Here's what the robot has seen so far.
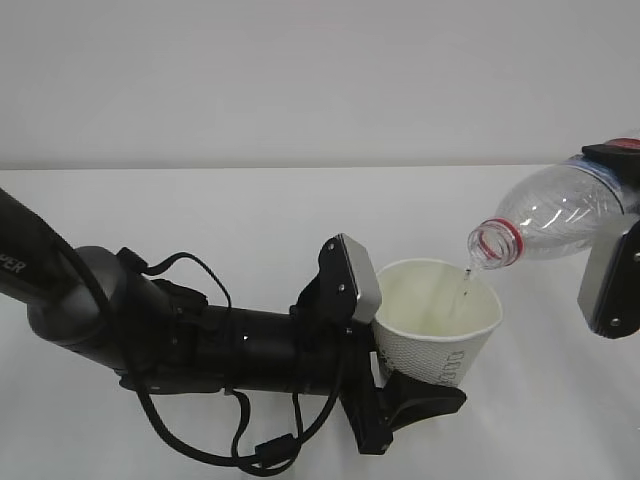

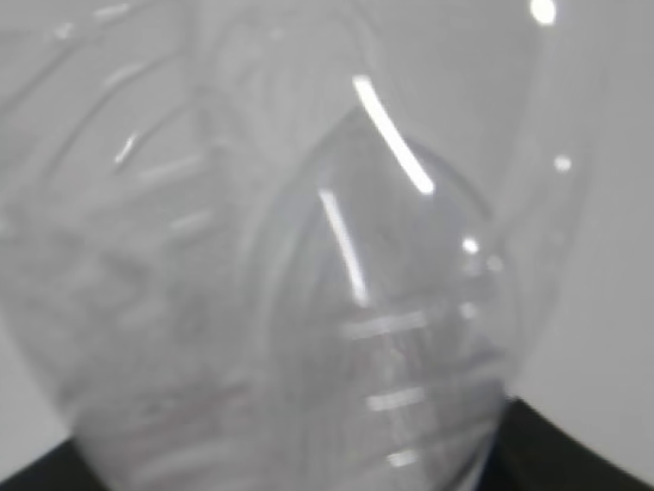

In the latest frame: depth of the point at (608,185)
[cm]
31.8
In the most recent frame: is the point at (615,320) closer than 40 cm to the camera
Yes
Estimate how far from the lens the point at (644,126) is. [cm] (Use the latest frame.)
32.3
